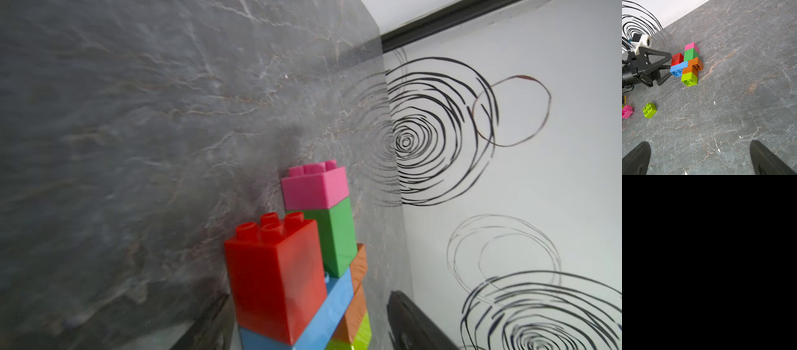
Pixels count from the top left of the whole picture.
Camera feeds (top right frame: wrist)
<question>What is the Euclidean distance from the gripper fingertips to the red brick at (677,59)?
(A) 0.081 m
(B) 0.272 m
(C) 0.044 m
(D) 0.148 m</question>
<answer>B</answer>
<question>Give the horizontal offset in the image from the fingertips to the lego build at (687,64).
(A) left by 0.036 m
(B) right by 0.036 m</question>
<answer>A</answer>
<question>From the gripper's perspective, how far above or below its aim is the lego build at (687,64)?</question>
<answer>Up by 0.003 m</answer>
